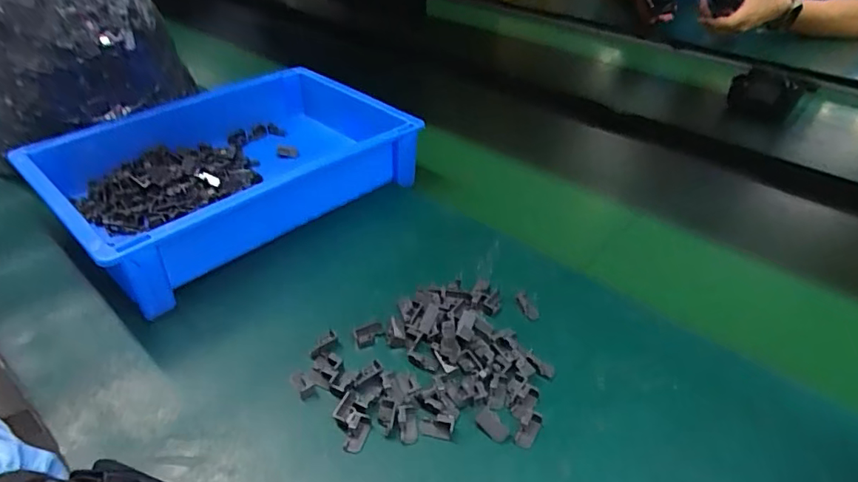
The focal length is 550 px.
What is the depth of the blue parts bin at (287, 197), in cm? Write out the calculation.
Opposite edges: (67, 229), (424, 124)
Real size ≈ 35.6 cm
Size in pixels = sqrt((424 - 67)^2 + (229 - 124)^2) = 372 px
Depth = focal length * real size / size in pixels = 550 * 35.6 / 372 = 52.6 cm
